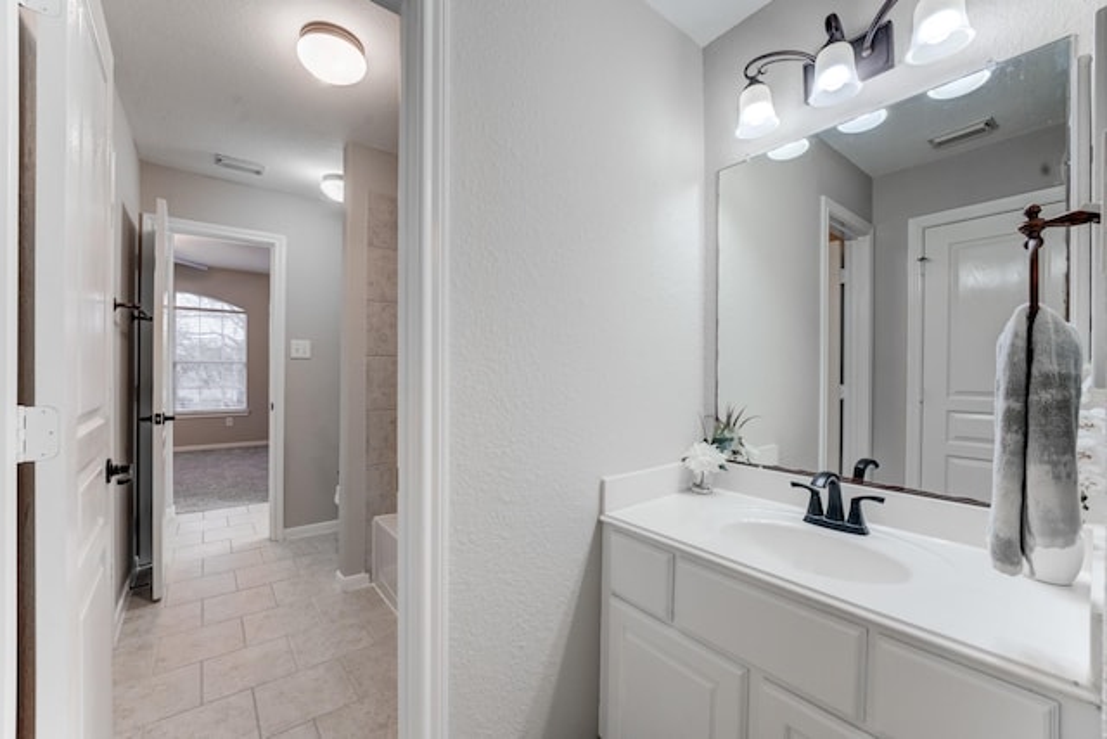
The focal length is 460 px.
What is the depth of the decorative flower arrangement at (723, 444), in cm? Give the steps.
Endpoints: (684, 469), (755, 417)
Real size ≈ 32.5 cm
Apparent size = √((755 − 684)² + (469 − 417)²) = 88 px
Distance from the camera = focal length × real size ÷ apparent size = 460 × 32.5 ÷ 88 = 169.9 cm
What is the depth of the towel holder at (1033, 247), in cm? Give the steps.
Endpoints: (1100, 212), (1027, 319)
Real size ≈ 23.8 cm
Apparent size = √((1100 − 1027)² + (319 − 212)²) = 130 px
Distance from the camera = focal length × real size ÷ apparent size = 460 × 23.8 ÷ 130 = 84.2 cm
